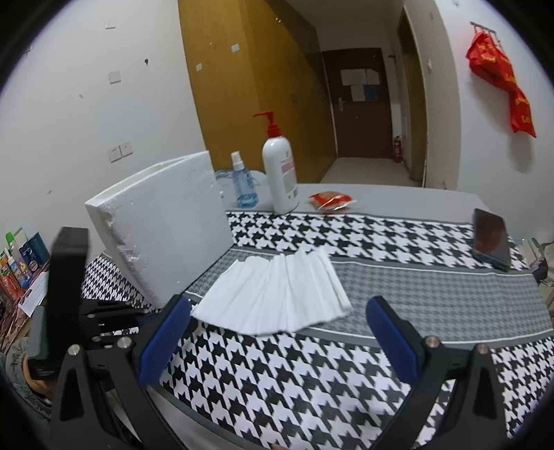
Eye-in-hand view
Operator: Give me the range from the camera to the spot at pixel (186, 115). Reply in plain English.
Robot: The spot at pixel (186, 115) is at a depth of 54.0 inches.
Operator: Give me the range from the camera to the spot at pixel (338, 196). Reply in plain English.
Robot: The spot at pixel (338, 196) is at a depth of 14.9 inches.
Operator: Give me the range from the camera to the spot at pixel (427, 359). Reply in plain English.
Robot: The spot at pixel (427, 359) is at a depth of 2.2 inches.
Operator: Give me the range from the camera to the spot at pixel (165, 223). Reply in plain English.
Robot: The spot at pixel (165, 223) is at a depth of 9.3 inches.
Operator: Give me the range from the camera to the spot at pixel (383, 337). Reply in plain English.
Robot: The spot at pixel (383, 337) is at a depth of 3.3 inches.
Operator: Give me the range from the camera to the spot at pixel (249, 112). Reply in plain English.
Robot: The spot at pixel (249, 112) is at a depth of 52.1 inches.
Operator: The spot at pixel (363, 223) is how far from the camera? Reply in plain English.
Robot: The spot at pixel (363, 223) appears at a camera distance of 13.3 inches.
